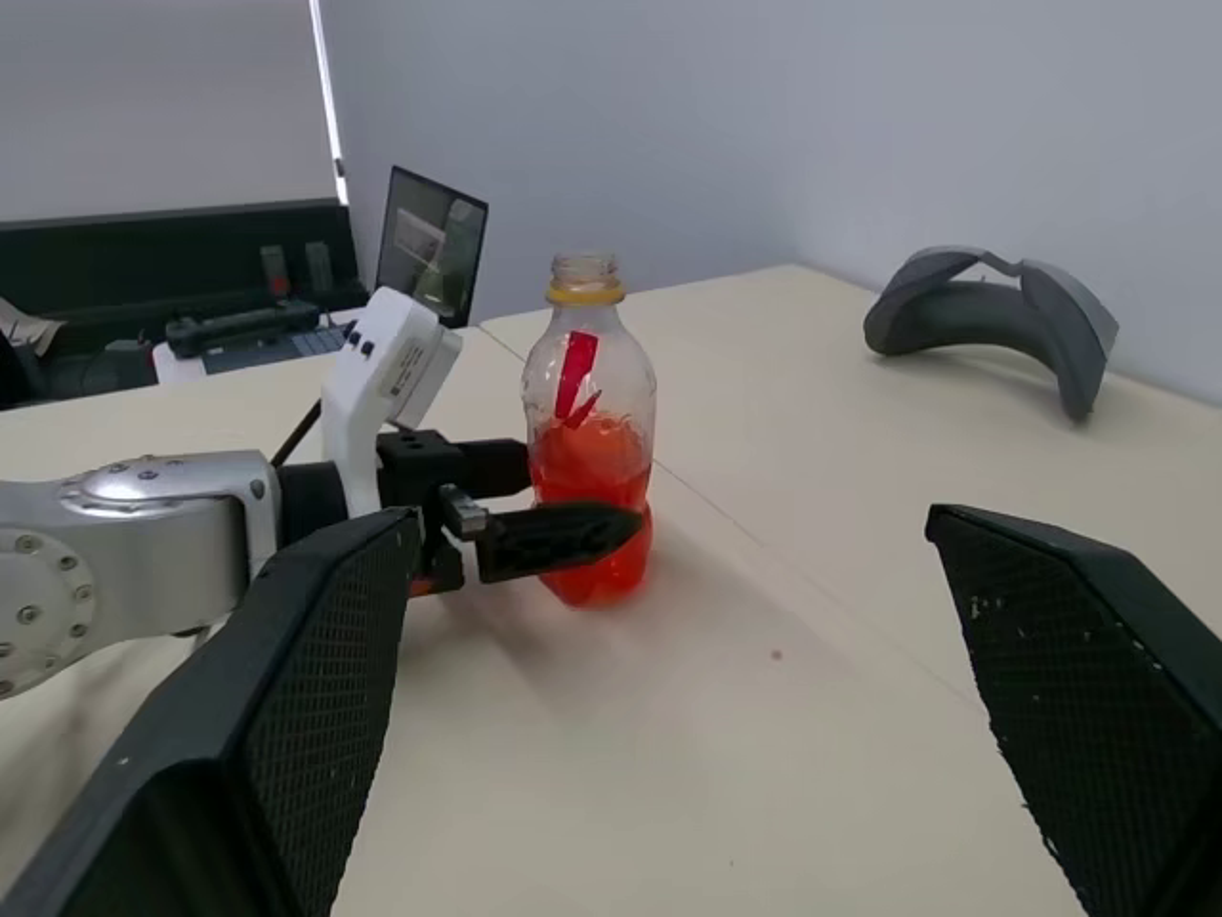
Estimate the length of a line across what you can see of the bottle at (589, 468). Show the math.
Actual span ≈ 15.4 cm
Edges: (589, 255), (589, 604)
Span in the image = 604 − 255 = 349 px
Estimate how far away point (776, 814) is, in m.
0.25
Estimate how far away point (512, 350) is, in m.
0.62
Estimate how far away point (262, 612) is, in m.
0.07
